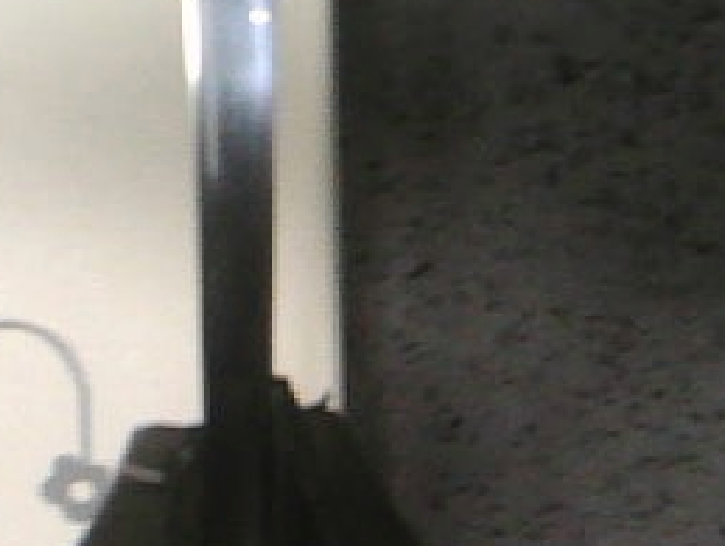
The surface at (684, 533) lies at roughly 8.9 inches from the camera.
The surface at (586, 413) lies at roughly 8.7 inches from the camera.
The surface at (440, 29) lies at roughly 8.2 inches from the camera.
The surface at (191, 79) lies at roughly 8.1 inches from the camera.
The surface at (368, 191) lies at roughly 8.4 inches from the camera.
